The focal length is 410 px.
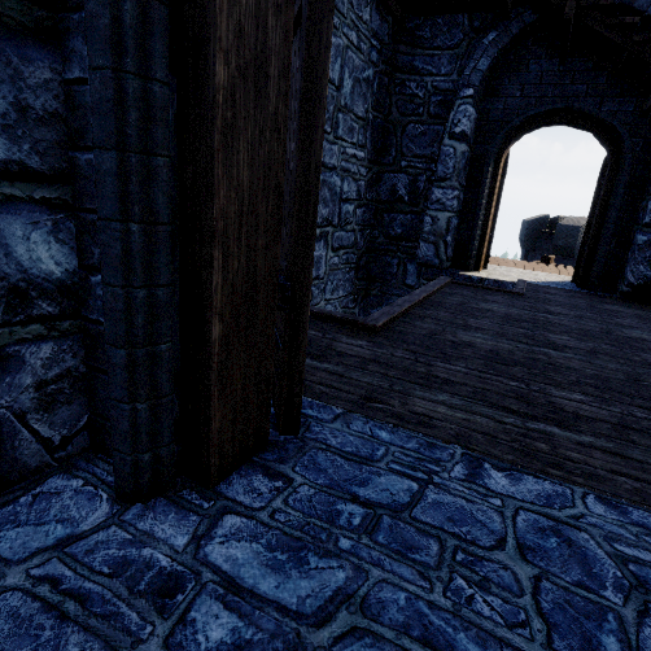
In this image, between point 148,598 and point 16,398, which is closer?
point 148,598

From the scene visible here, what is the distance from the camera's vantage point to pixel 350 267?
772cm

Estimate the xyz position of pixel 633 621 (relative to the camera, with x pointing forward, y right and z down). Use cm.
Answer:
(113, 87, 83)

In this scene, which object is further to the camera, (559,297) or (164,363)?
(559,297)

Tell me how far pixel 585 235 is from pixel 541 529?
736 cm

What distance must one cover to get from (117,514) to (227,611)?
53 centimetres

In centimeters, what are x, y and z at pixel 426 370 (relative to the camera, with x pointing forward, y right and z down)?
(277, 68, 30)

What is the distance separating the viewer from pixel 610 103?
6.27 m

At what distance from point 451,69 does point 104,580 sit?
804 centimetres

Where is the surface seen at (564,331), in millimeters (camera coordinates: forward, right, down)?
(4085, 2423, 57)

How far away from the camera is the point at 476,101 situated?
6.83 meters

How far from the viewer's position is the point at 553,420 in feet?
7.30

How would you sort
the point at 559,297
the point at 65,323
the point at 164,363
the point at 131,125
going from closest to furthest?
the point at 131,125
the point at 164,363
the point at 65,323
the point at 559,297

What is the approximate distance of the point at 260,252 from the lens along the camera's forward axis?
1469 millimetres

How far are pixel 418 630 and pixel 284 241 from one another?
163cm

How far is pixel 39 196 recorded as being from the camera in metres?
1.32

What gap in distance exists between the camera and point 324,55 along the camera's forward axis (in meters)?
1.44

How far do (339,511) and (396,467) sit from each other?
376mm

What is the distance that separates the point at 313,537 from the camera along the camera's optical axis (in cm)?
134

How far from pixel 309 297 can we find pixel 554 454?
1364mm

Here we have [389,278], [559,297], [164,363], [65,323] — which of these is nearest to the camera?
[164,363]

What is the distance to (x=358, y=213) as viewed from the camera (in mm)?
7501

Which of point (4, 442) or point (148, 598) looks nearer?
point (148, 598)
